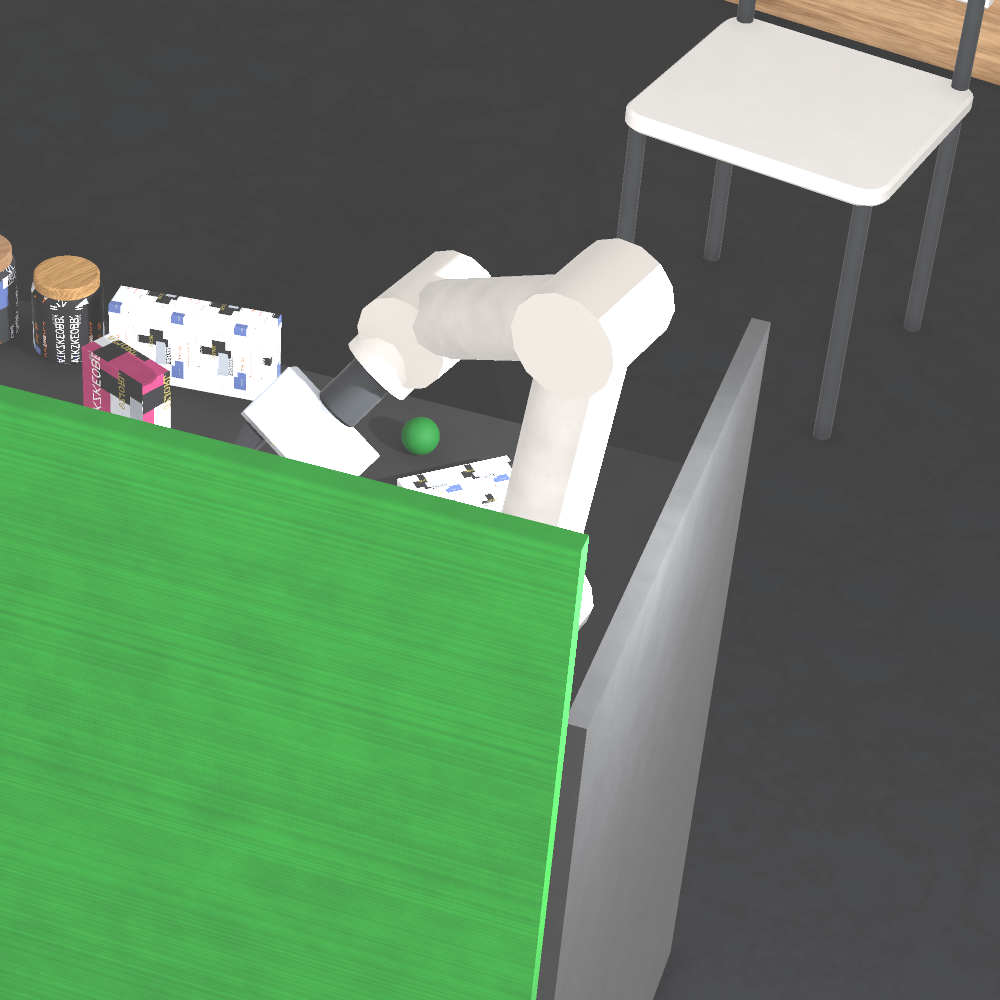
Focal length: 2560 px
Depth reading at pixel [375, 956]? Tell me briefly.
Answer:
Close to 2.26 m.
Is the gap between the camera and the jar at [66, 308] smaller than 1 m? True or false?
Answer:
false
Which one is more in the foreground, pixel [122, 829] or the ball at [420, 435]? Tell me briefly.
Answer:
Pixel [122, 829], it seems.
Tell me the distance between pixel [122, 829] and the box at [200, 340]. Tell me briefly.
Answer:
approx 0.66 m
I want to know how far the box at [200, 340] is from the camera. Tell me briefly.
Answer:
Looks like 2.74 m.
Given pixel [240, 187] and pixel [73, 259], return the one closer to the camera. Tell me briefly.
Answer:
Closer: pixel [73, 259]
In this picture, how far from the camera is pixel [323, 378]? Tell me briefly.
Answer:
2.82 m or so.
Estimate depth: pixel [72, 347]. Tell me briefly.
Answer:
It's roughly 2.78 m from the lens.
